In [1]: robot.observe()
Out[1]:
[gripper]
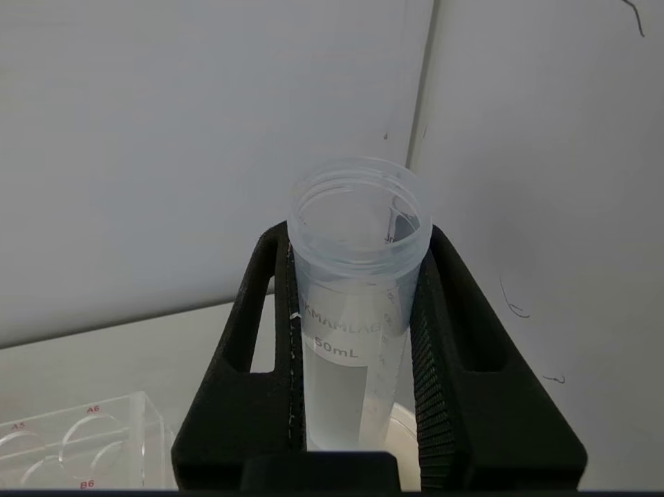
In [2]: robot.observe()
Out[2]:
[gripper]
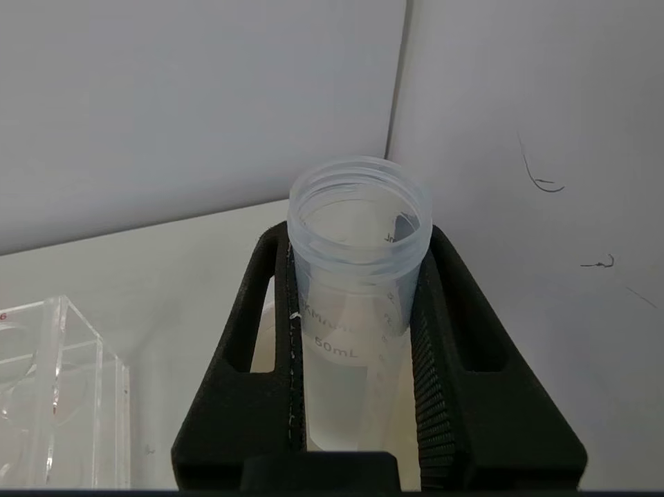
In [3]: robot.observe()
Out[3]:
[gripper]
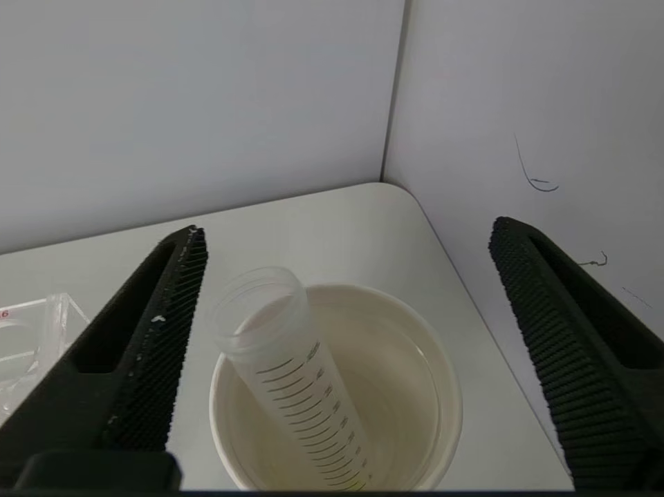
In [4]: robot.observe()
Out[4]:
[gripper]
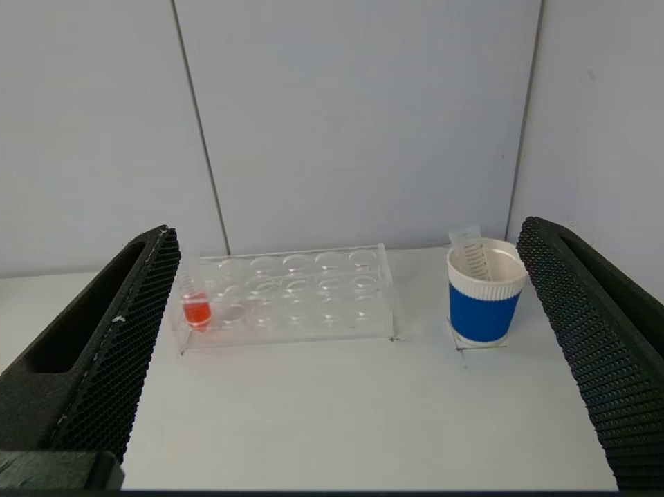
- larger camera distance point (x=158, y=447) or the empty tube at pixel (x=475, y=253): The empty tube at pixel (x=475, y=253)
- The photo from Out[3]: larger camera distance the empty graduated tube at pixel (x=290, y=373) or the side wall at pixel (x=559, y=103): The side wall
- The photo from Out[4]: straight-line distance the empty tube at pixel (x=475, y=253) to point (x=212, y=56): 36 cm
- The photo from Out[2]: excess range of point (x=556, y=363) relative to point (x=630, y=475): 3 cm
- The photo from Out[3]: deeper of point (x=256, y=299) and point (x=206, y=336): Point (x=206, y=336)
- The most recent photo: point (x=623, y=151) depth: 39 cm
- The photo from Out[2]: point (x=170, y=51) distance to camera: 23 cm
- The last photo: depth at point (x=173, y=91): 52 cm
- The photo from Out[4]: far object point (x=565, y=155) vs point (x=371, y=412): Point (x=565, y=155)
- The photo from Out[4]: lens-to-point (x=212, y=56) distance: 50 cm
